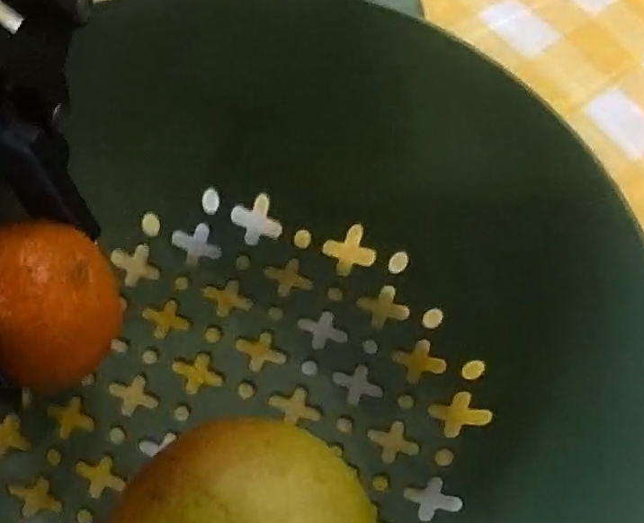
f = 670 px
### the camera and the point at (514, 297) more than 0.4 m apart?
no

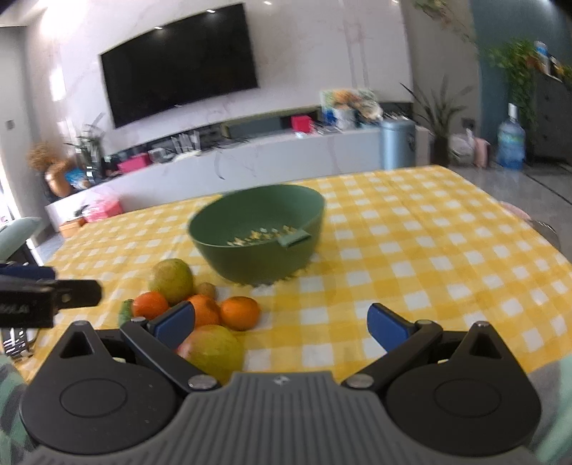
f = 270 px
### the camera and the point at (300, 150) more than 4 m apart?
no

